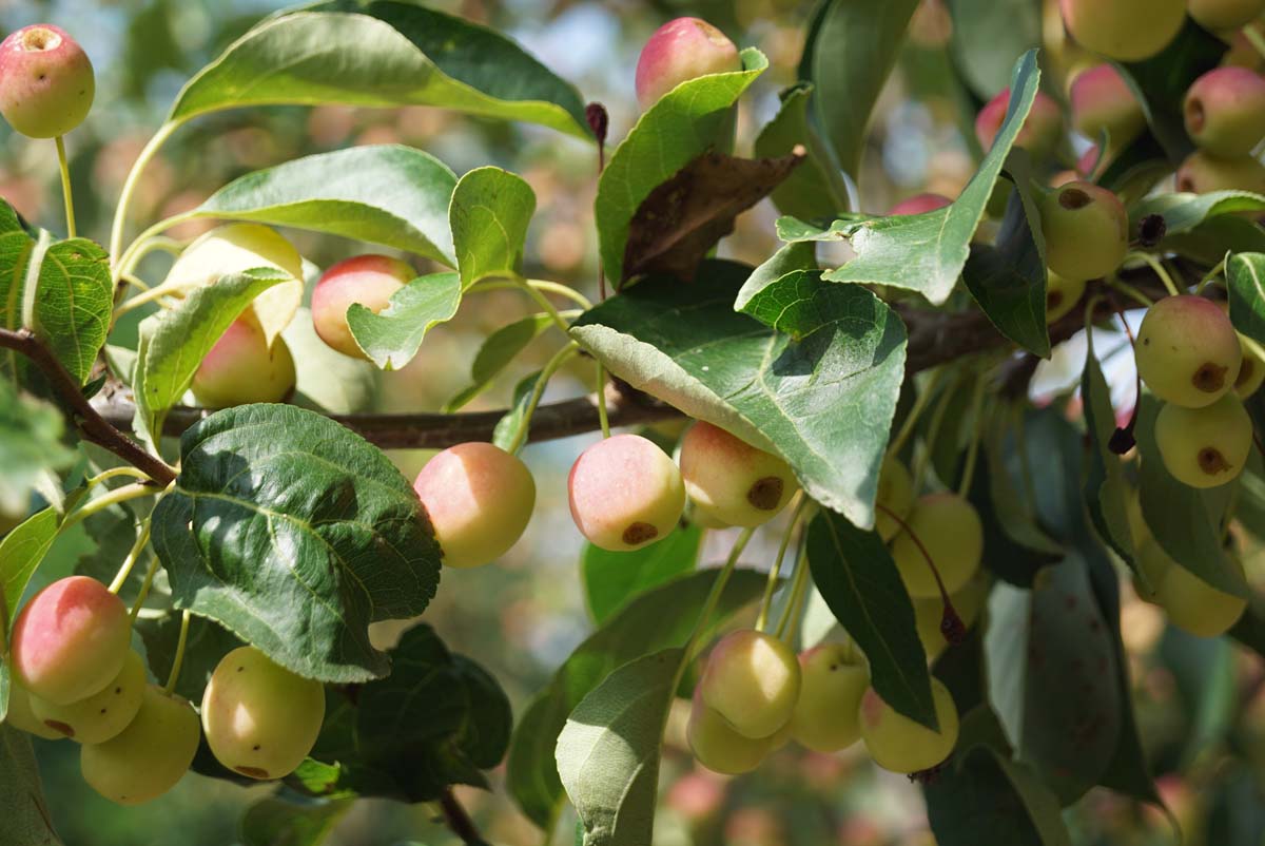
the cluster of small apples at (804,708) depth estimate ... 15.1 inches.
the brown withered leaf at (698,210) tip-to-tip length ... 1.7 inches.
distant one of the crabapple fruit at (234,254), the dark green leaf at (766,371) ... The crabapple fruit.
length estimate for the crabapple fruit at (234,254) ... 1.0 inches.
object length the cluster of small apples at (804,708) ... 2.0 inches.
